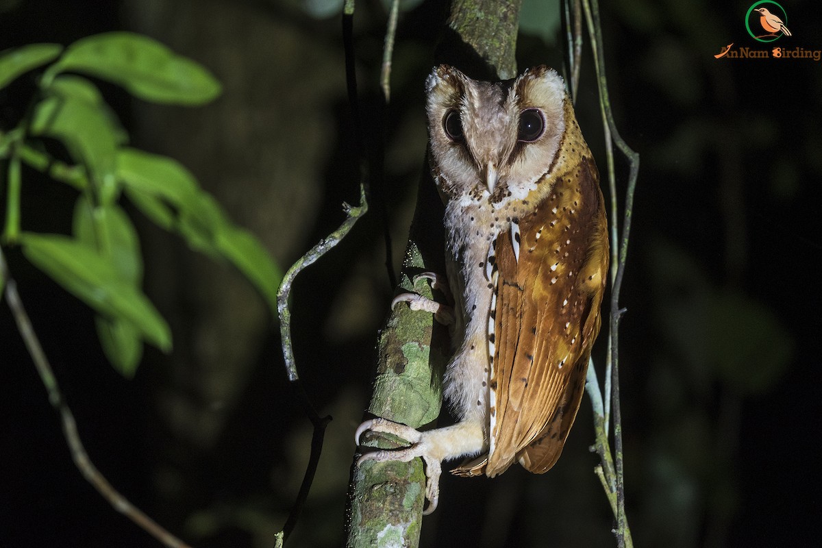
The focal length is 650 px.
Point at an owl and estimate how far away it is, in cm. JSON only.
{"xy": [510, 272], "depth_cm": 35.8}
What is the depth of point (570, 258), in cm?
36.1
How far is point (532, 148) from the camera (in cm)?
36.7
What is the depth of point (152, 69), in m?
0.215
